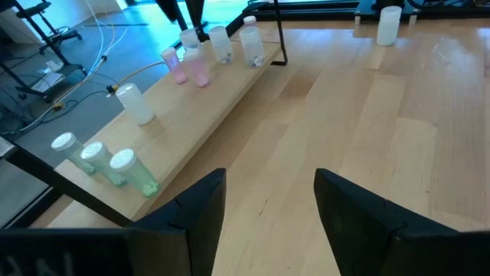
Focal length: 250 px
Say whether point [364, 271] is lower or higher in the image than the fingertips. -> In the image, point [364, 271] appears lower than the fingertips.
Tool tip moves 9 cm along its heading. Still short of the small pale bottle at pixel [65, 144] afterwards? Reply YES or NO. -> YES
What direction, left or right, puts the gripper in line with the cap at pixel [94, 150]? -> Going by the photo, left.
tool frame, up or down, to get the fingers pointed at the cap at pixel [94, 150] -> In the tool frame, pointing straight at the cap at pixel [94, 150] requires the gripper to move down.
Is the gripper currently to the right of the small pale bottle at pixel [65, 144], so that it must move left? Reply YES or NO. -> YES
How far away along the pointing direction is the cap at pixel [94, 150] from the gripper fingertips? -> Around 16.6 cm forward.
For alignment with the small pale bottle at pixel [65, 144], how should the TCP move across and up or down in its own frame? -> Move the gripper 24.2 cm left and 5.6 cm down.
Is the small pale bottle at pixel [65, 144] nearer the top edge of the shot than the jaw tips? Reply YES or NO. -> YES.
